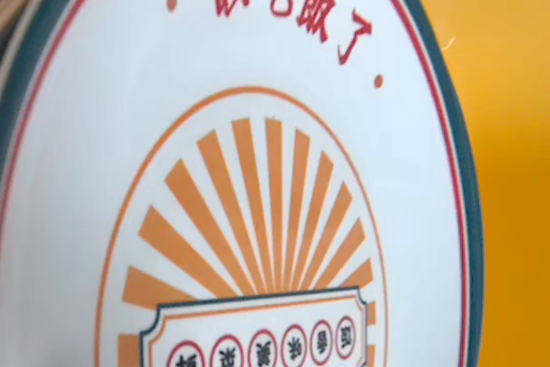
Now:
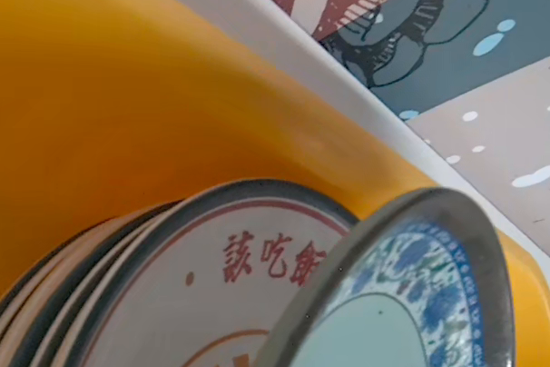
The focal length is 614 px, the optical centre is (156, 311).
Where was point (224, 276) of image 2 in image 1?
[216, 6]
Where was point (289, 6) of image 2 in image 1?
out of view
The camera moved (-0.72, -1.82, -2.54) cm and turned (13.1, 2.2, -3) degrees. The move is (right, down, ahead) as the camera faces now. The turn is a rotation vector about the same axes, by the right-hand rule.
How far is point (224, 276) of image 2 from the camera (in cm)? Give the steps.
In image 1: (216, 6)
Lens distortion: small, but non-square pixels can throw off triangulation
Estimated depth ≈ 16.6 cm
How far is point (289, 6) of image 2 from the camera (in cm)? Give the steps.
In image 1: out of view, so can't triangulate
Estimated depth ≈ 29.0 cm
